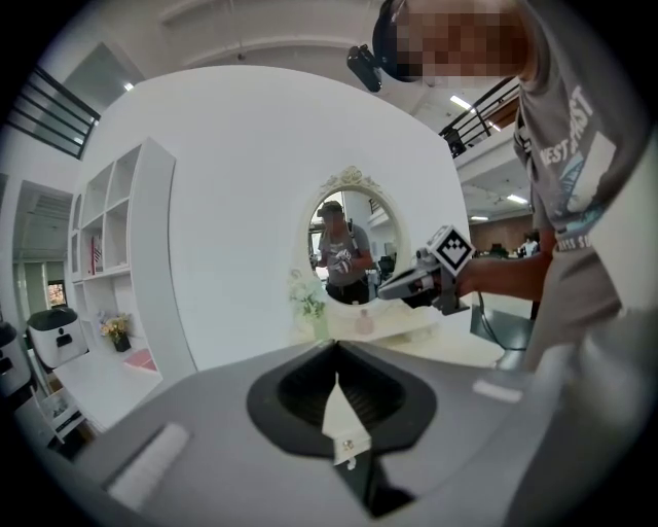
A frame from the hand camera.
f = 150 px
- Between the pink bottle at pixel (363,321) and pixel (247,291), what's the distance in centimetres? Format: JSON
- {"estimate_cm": 55.9}
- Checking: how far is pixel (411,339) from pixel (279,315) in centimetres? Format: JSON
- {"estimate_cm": 64.9}
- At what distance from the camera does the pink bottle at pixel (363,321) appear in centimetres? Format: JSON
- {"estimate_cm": 67.3}
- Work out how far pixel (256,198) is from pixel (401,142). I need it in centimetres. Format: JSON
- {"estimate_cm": 92.6}
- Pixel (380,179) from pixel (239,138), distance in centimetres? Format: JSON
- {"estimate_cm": 80.8}
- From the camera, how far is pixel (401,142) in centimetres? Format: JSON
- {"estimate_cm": 77.8}
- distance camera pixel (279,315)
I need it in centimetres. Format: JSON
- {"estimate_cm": 70.2}
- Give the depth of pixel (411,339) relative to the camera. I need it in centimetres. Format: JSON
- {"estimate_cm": 65.4}
